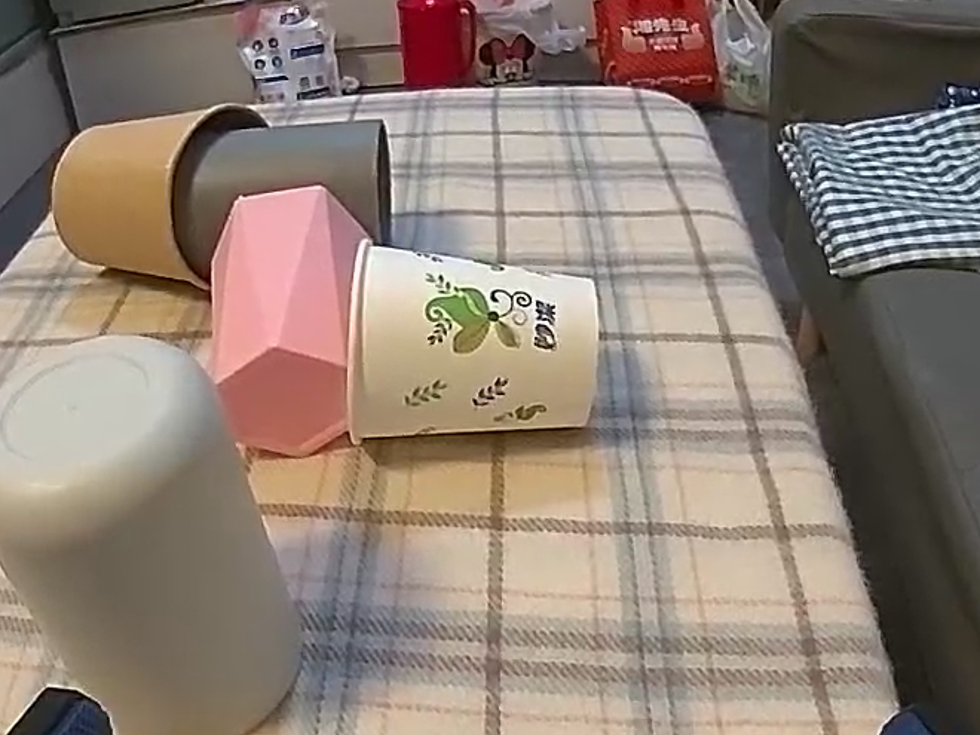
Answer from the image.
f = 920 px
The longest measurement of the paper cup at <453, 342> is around 8 cm.
